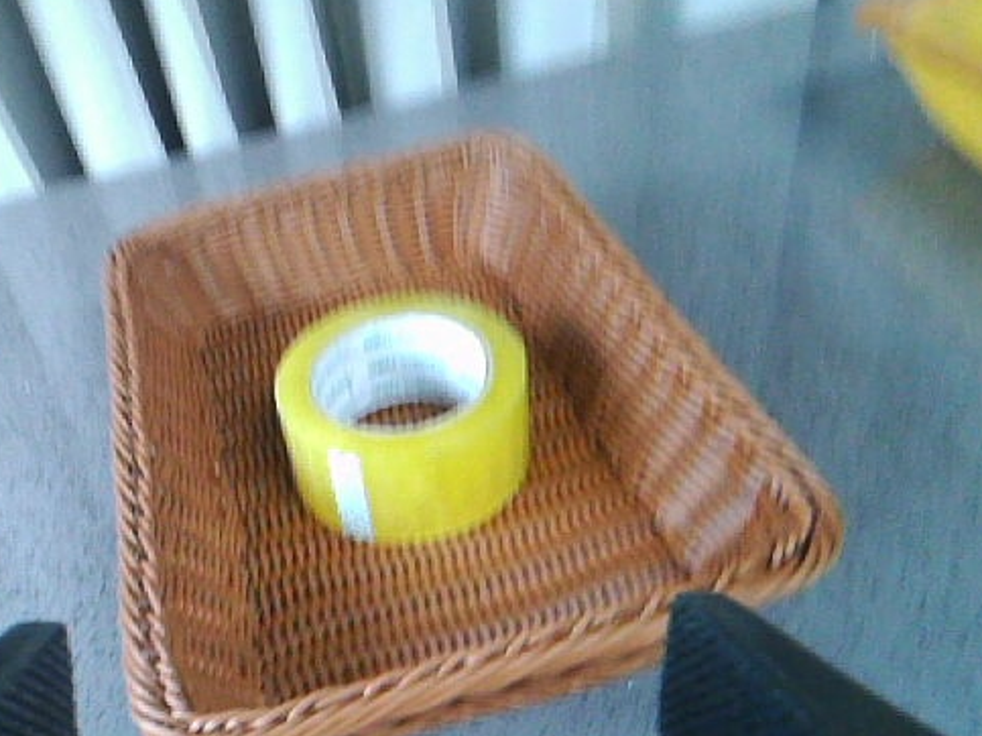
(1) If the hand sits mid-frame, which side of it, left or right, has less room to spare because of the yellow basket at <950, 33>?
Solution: right
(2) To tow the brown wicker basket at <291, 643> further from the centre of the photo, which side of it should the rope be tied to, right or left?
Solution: left
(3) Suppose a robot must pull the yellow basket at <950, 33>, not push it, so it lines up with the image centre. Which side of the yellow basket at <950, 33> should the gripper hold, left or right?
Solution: left
